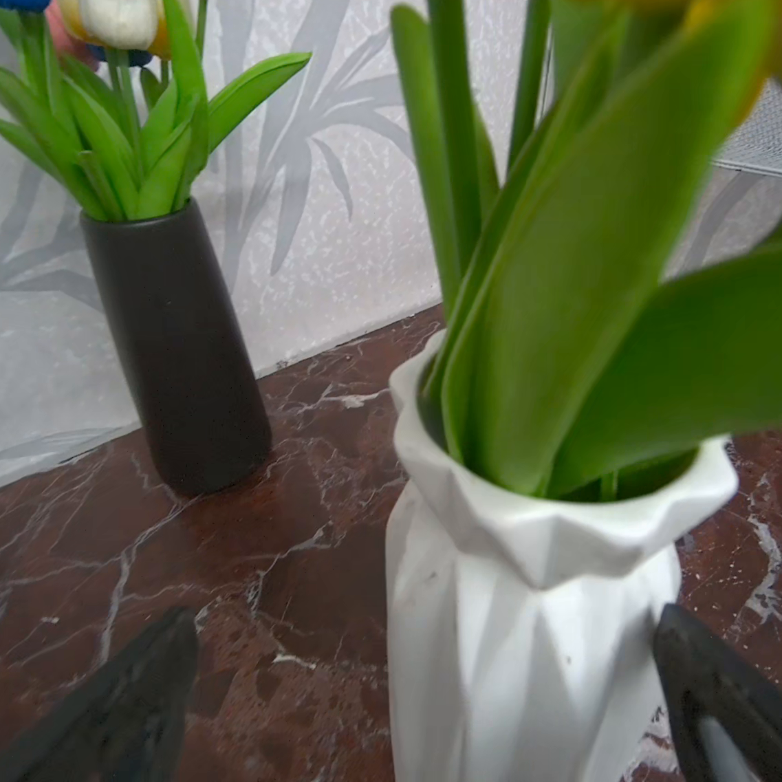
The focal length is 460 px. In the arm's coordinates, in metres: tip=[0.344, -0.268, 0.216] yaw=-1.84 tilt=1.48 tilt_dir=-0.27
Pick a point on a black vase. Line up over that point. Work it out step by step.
Black vase: pixel (163, 290)
Where the gripper would land: (422, 697)
Offset right in the picture ≈ -0.167 m
Offset up in the picture ≈ 0.231 m
Picture right, in the arm's axes = (cos(yaw), sin(yaw)) = (cos(-1.84), sin(-1.84)) = (-0.266, -0.964)
Picture up, in the arm's axes = (-sin(yaw), cos(yaw)) = (0.964, -0.266)
Move = offset right × picture right + offset up × picture up = -0.167 × (-0.266, -0.964) + 0.231 × (0.964, -0.266) = (0.267, 0.100) m
New position = tip + move = (0.344, -0.268) + (0.267, 0.100) = (0.611, -0.168) m
Length of the move = √(0.267² + 0.100²) = 0.285 m
Lined up already (within 0.02 m)? 0.285 ≥ 0.02, so no
